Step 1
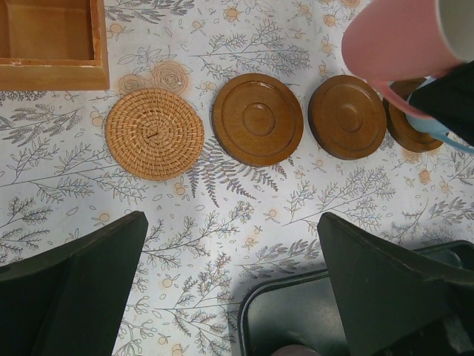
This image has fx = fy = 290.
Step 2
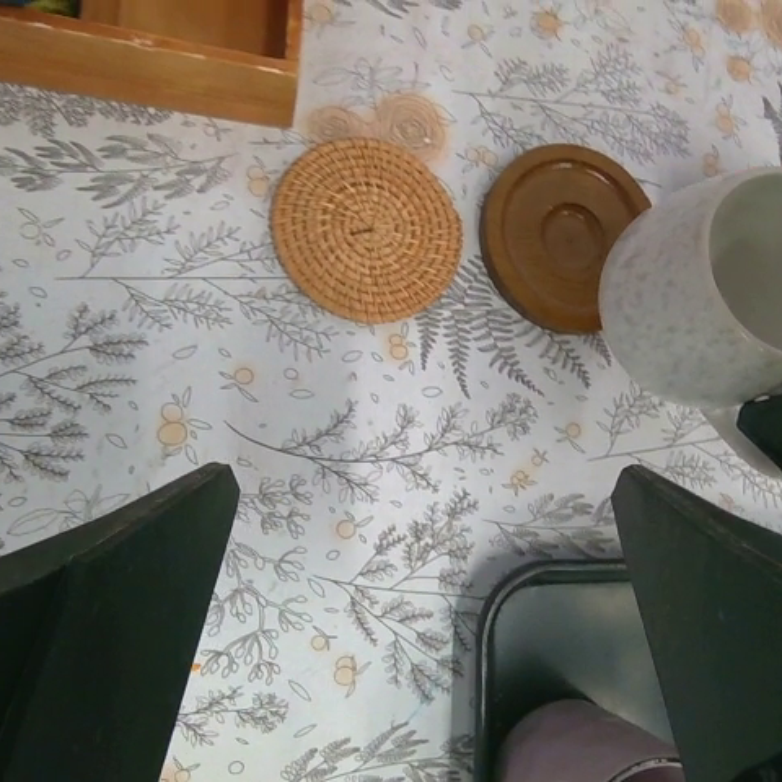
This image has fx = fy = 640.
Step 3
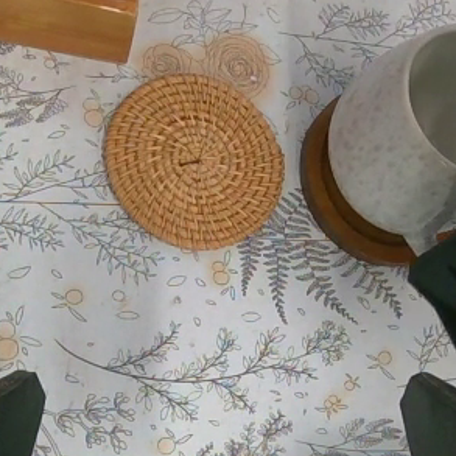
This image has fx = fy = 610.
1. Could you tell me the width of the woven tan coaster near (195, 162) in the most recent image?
3.9 inches
